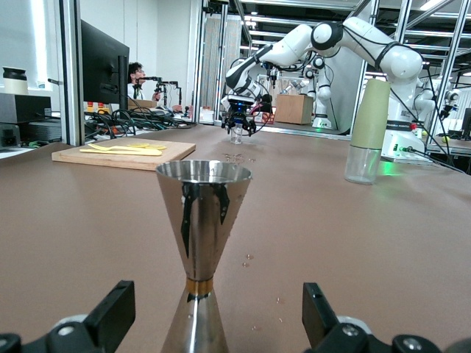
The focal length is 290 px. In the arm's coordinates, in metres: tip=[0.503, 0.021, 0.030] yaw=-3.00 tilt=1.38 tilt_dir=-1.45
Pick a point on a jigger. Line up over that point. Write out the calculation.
Jigger: pixel (203, 191)
Going straight down, the gripper lands at: (219, 306)
Offset right in the image ≈ -0.009 m
Offset up in the image ≈ -0.027 m, after correcting for the viewing angle (in raw pixels, the point is above the landing spot)
Image right, in the arm's axes = (cos(yaw), sin(yaw)) = (cos(-3.00), sin(-3.00)) = (-0.990, -0.141)
Image up, in the arm's axes = (-sin(yaw), cos(yaw)) = (0.141, -0.990)
Move = offset right * image right + offset up * image up = -0.009 * (-0.990, -0.141) + (-0.027) * (0.141, -0.990) = (0.005, 0.028) m
New position = tip + move = (0.503, 0.021) + (0.005, 0.028) = (0.508, 0.049) m
Distance to move = sqrt(0.005^2 + 0.028^2) = 0.028 m
Already lined up (within 0.02 m)? 0.028 >= 0.02, so no
